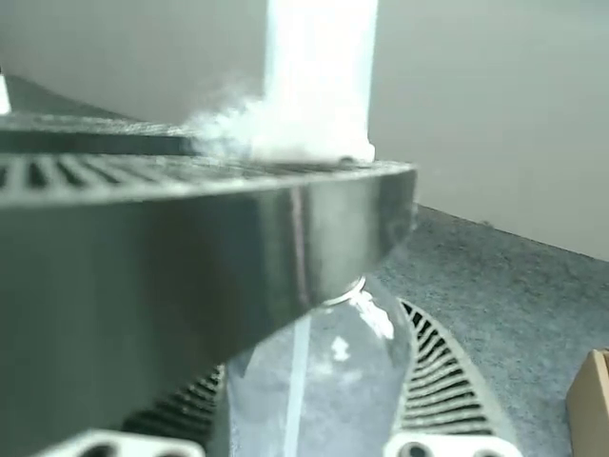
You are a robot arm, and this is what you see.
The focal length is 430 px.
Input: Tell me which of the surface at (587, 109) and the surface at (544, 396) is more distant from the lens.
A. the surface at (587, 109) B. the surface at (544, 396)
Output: A
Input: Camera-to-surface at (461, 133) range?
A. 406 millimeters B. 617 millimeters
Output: A
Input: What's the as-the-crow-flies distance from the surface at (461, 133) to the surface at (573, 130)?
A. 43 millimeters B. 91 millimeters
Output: B
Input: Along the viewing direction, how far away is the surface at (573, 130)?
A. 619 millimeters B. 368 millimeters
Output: B
